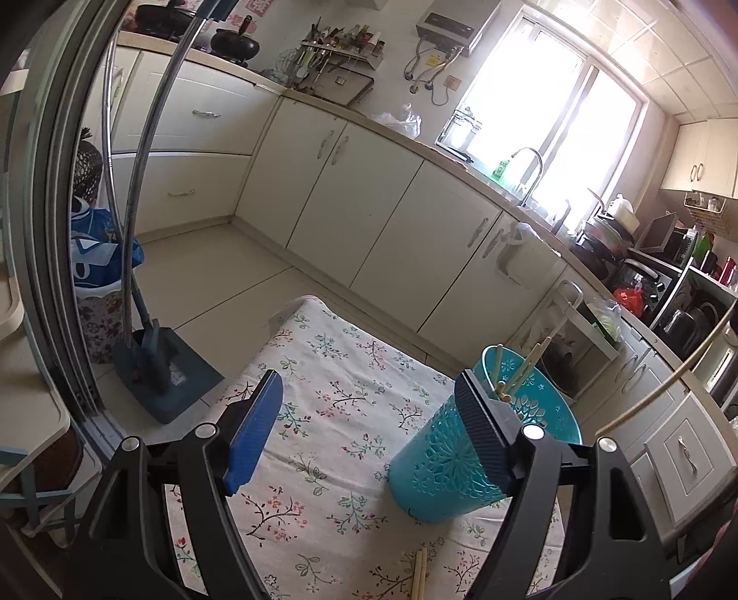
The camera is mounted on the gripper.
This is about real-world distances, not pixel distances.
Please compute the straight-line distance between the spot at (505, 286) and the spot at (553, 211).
81.8 cm

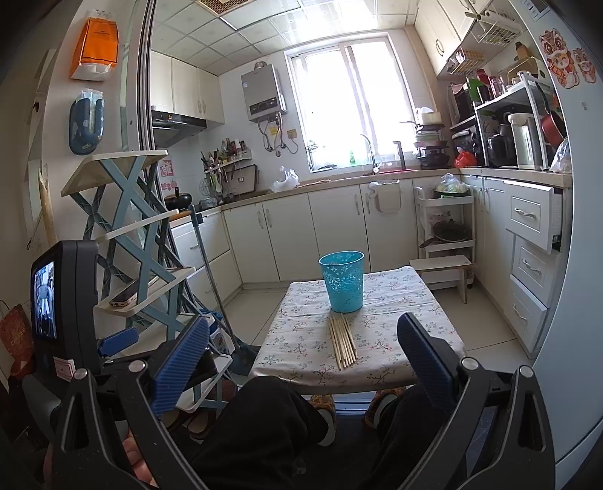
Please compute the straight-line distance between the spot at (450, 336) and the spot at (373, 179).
124.2 cm

